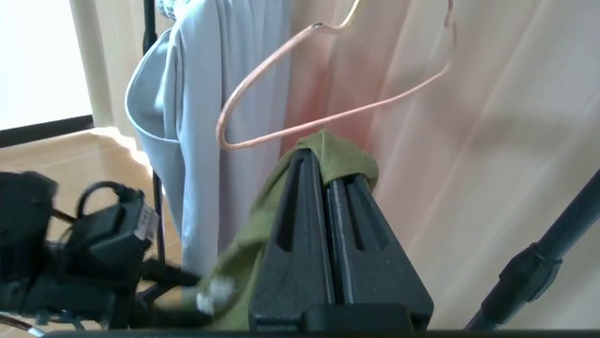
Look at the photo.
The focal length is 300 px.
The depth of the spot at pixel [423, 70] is 48.3 cm.
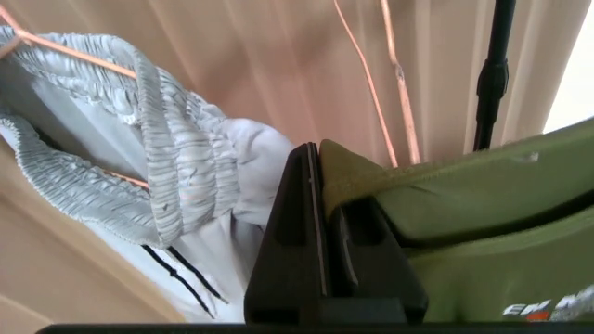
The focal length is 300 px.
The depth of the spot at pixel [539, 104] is 83.2 cm.
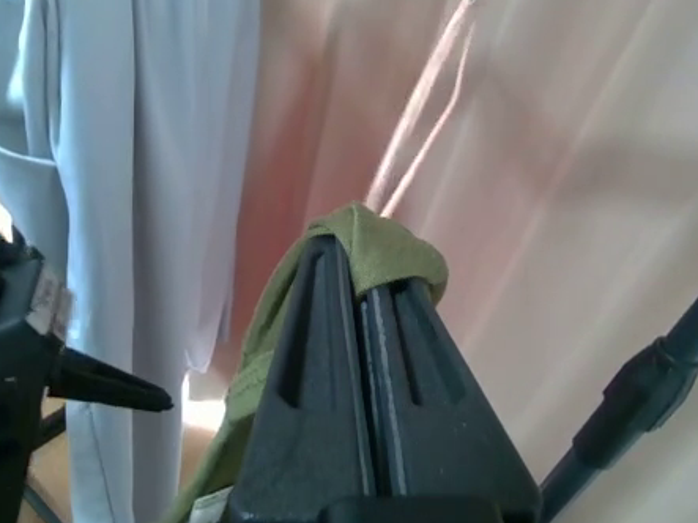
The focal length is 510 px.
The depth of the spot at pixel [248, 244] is 75.7 cm.
